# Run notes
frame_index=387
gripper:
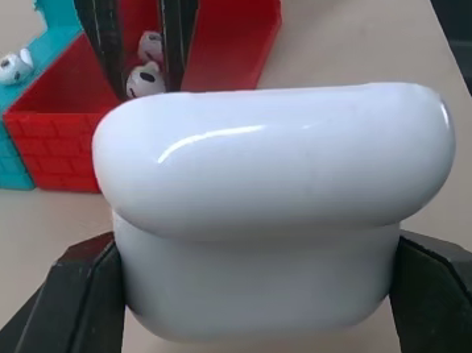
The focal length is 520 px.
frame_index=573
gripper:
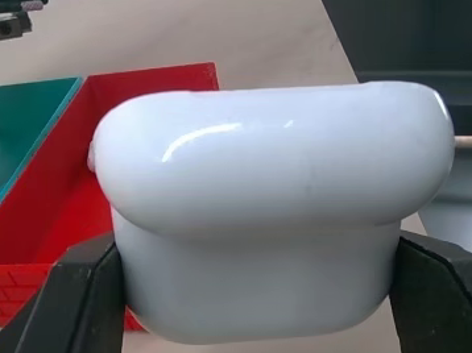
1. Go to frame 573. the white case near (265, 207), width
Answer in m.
0.047
